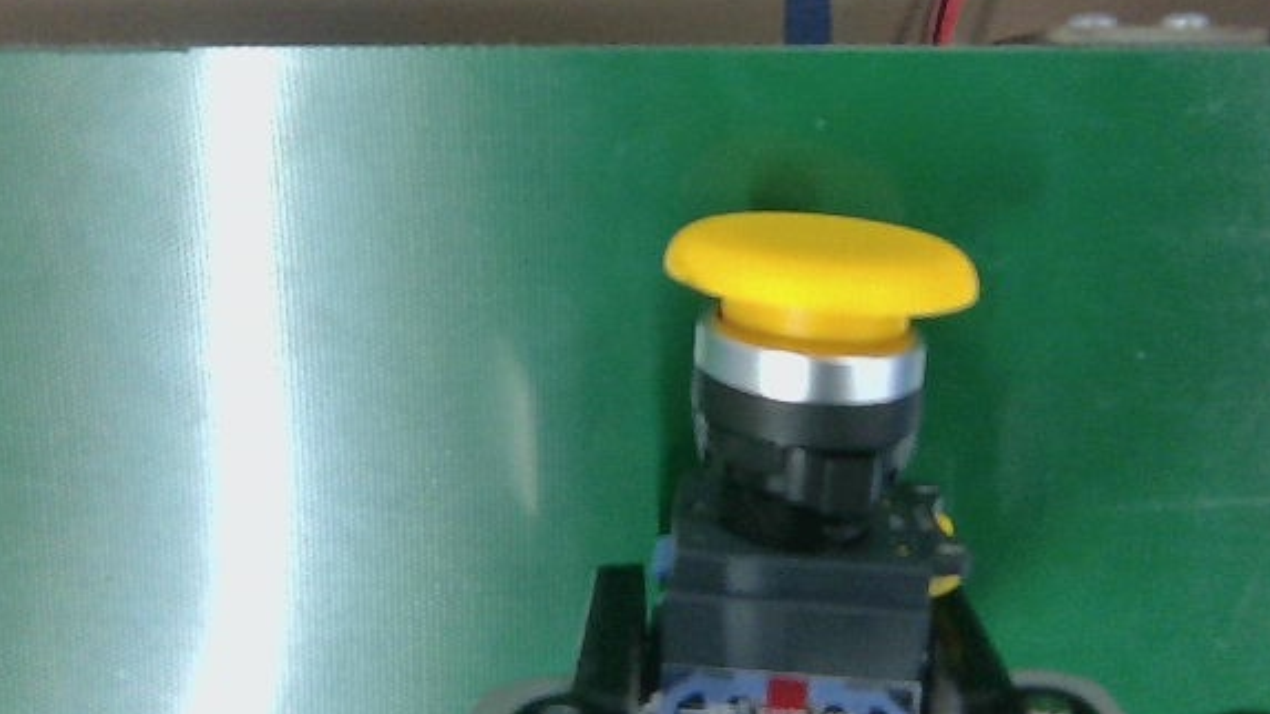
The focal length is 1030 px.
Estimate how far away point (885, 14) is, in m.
0.225
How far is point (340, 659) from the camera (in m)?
0.172
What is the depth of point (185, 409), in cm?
16.7
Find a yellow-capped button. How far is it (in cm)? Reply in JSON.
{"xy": [816, 282], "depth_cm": 13.1}
